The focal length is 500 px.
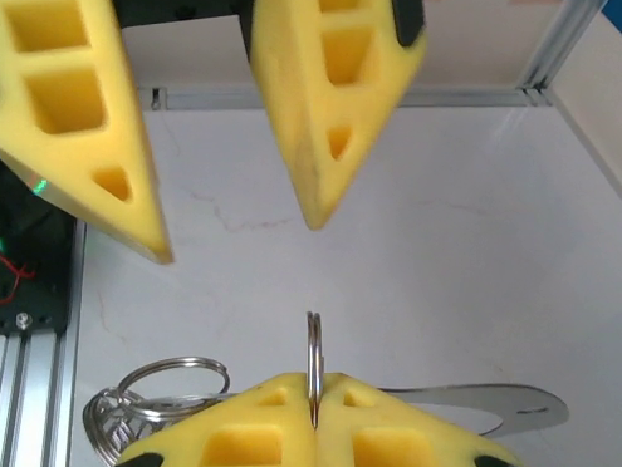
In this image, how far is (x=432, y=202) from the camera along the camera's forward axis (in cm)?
63.3

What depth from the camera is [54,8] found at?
7.5 centimetres

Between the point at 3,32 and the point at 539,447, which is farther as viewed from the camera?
the point at 539,447

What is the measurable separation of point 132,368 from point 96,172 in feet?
1.368

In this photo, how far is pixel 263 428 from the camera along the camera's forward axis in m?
0.072

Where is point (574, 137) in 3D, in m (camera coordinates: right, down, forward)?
(0.412, -0.150, 0.763)

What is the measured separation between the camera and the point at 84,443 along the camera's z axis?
0.409 metres

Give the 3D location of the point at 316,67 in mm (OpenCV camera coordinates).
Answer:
(1, -29, 86)

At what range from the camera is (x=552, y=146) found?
741 mm

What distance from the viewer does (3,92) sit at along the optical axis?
7.3 cm

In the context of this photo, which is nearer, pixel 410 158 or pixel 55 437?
pixel 55 437

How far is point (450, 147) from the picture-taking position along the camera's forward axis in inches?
27.66

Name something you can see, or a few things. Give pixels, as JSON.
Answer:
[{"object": "keyring", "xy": [313, 348]}]

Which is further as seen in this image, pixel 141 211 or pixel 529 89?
pixel 529 89

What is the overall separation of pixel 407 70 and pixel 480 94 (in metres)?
0.804

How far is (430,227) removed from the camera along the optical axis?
23.94 inches

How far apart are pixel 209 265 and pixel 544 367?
0.370m

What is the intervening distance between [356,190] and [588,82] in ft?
1.524
